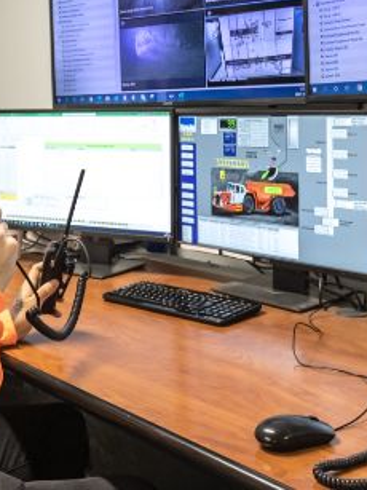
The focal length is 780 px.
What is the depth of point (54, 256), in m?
1.775
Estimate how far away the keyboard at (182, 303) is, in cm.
187.1
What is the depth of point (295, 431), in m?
1.150
